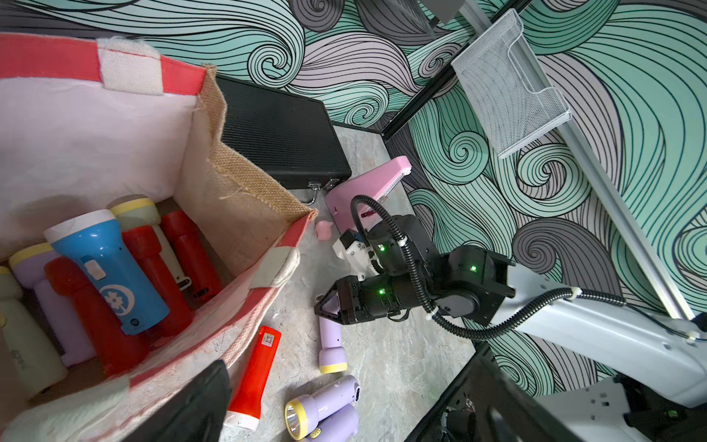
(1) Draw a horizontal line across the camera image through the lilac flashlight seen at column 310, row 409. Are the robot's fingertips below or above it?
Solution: above
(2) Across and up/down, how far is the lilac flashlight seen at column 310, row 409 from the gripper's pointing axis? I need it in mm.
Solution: 55 millimetres left, 291 millimetres down
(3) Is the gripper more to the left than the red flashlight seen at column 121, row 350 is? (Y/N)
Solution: N
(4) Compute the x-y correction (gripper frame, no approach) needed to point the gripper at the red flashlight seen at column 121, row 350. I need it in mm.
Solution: 230 millimetres left, 130 millimetres down
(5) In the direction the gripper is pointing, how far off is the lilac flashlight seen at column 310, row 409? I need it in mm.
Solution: 143 millimetres
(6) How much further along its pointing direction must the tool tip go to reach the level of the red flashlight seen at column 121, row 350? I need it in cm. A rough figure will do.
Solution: 11 centimetres
